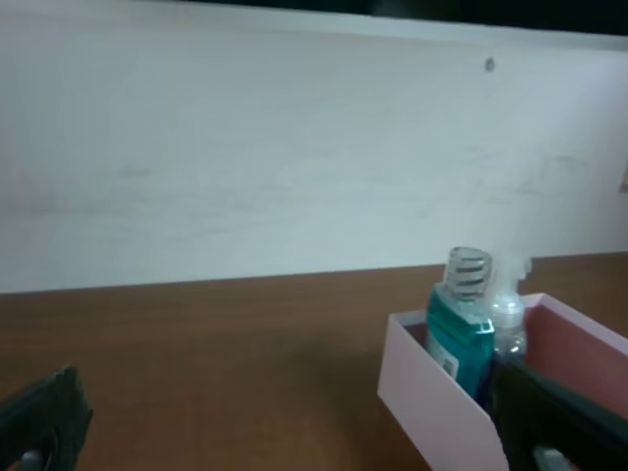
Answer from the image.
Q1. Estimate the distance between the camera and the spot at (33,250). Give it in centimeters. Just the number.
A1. 56.0

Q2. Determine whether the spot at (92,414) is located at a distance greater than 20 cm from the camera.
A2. yes

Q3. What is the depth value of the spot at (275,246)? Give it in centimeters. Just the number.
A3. 66.8

